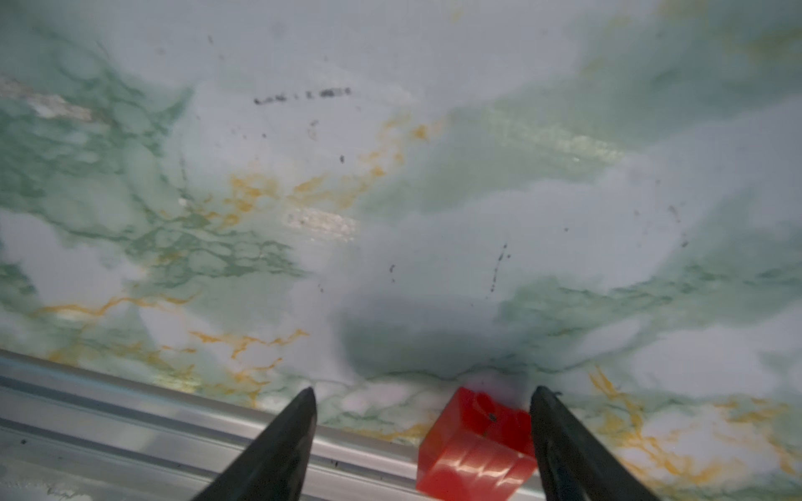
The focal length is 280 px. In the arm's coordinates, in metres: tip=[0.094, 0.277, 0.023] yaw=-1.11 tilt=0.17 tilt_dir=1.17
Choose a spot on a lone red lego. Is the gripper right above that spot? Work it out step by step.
Lone red lego: at (477, 443)
Going straight down, the gripper lands at: (423, 375)
Error right in the picture ~ 0.019 m
Error up in the picture ~ -0.013 m
Picture right, in the arm's axes = (cos(yaw), sin(yaw)) = (cos(-1.11), sin(-1.11)) = (0.445, -0.896)
Picture up, in the arm's axes = (-sin(yaw), cos(yaw)) = (0.896, 0.445)
Move = error right * picture right + error up * picture up = 0.019 * (0.445, -0.896) + (-0.013) * (0.896, 0.445) = (-0.003, -0.023) m
Target = tip + move = (0.094, 0.277) + (-0.003, -0.023) = (0.091, 0.254) m
Distance to move = sqrt((-0.003)**2 + (-0.023)**2) = 0.023 m
Lined up (within 0.02 m)? 0.023 >= 0.02, so no
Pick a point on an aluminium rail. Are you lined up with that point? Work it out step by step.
Aluminium rail: at (130, 403)
Going straight down, the gripper lands at: (423, 375)
Error right in the picture ~ -0.132 m
Error up in the picture ~ -0.026 m
Picture right, in the arm's axes = (cos(yaw), sin(yaw)) = (cos(-1.11), sin(-1.11)) = (0.445, -0.896)
Picture up, in the arm's axes = (-sin(yaw), cos(yaw)) = (0.896, 0.445)
Move = error right * picture right + error up * picture up = -0.132 * (0.445, -0.896) + (-0.026) * (0.896, 0.445) = (-0.082, 0.107) m
Target = tip + move = (0.094, 0.277) + (-0.082, 0.107) = (0.012, 0.384) m
Distance to move = sqrt((-0.082)**2 + 0.107**2) = 0.135 m
Lined up (within 0.02 m)? 0.135 >= 0.02, so no
